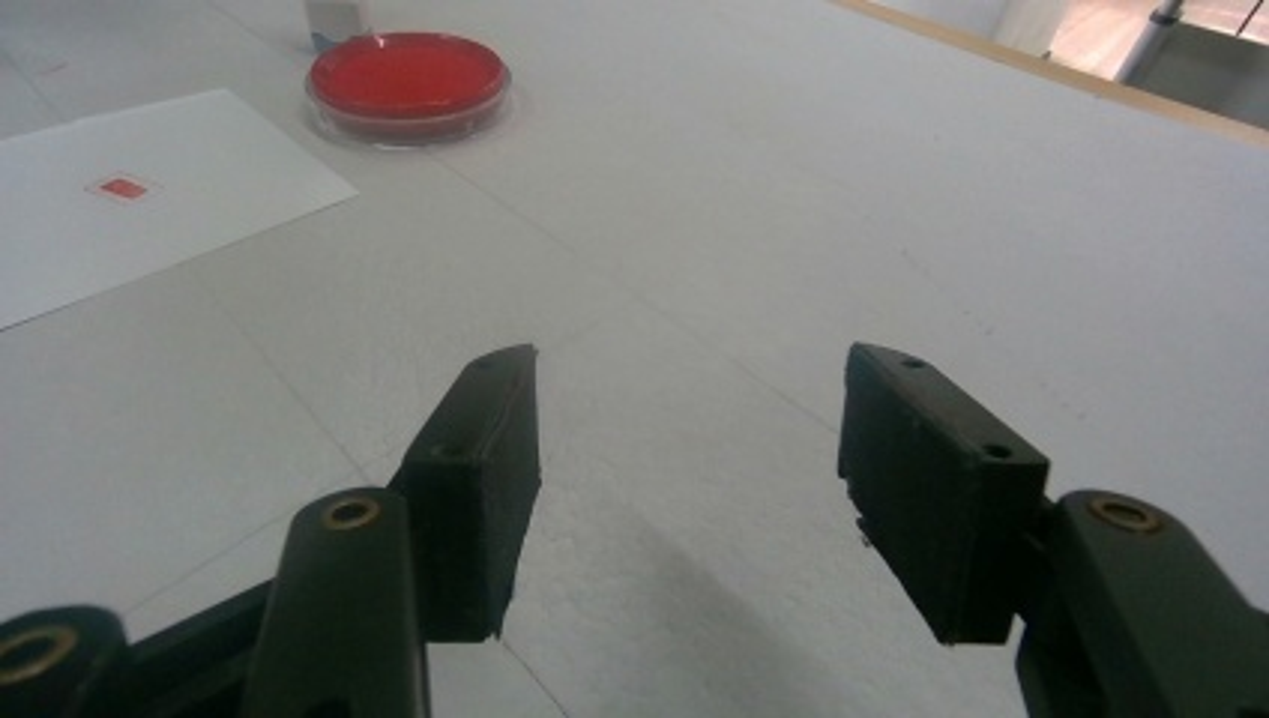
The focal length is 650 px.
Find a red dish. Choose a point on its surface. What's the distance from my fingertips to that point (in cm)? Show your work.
Where the fingertips would meet: at (684, 396), depth ≈ 11.2 cm
Red dish: at (402, 85), depth ≈ 25.5 cm
Forward = object depth − fingertip depth = 25.5 − 11.2 = 14.3 cm
Right of the fingertips ≈ -10.0 cm
Down from the fingertips ≈ -11.4 cm
Straight-line distance = √(forward² + right² + down²) = √(14.3² + (-10.0)² + (-11.4)²) = 20.8 cm
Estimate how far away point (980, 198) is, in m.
0.252
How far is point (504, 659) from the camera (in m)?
0.121
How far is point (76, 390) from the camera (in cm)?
15.7
